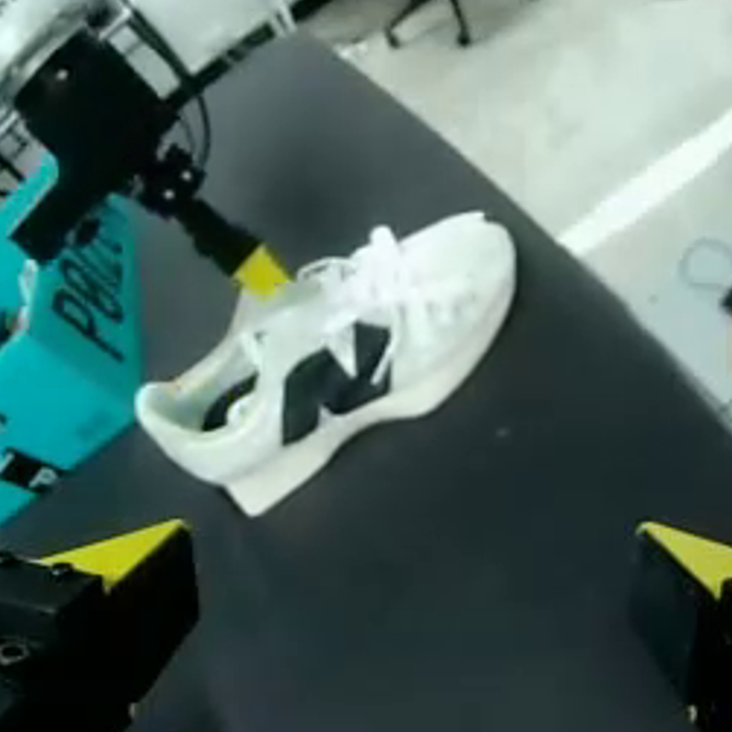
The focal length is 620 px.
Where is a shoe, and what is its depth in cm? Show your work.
Position in the image: (386, 328)
Opposite edges: (169, 460), (514, 252)
Size in the image = sqrt((514 - 169)**2 + (460 - 252)**2) = 403 px
Real size ~ 27.7 cm
Depth = focal length * real size / size in the image = 620 * 27.7 / 403 = 42.6 cm
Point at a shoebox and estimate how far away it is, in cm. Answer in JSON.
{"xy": [27, 363], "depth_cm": 47.3}
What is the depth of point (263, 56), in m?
1.003
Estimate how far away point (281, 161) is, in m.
0.734
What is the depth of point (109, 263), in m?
0.680
